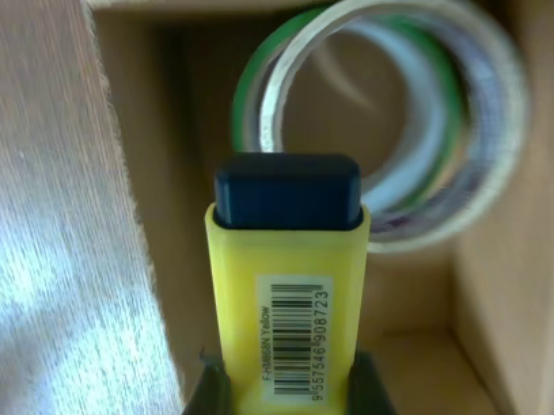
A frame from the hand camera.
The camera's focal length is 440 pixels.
(1) In three-dimensional space, how far apart are the yellow highlighter at (x=289, y=284) and the surface at (x=251, y=76)?
Solution: It comes to 4.9 in.
(2) Next: the surface at (x=541, y=103) or the surface at (x=23, y=301), which is closer to the camera?
Solution: It looks like the surface at (x=541, y=103) is nearer.
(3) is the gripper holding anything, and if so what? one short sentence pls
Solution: It's holding a yellow highlighter with a dark cap.
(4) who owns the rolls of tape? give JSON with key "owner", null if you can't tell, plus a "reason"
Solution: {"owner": null, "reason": "can't tell who owns the tape from the photo"}
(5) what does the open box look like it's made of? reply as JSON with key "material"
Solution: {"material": "cardboard"}
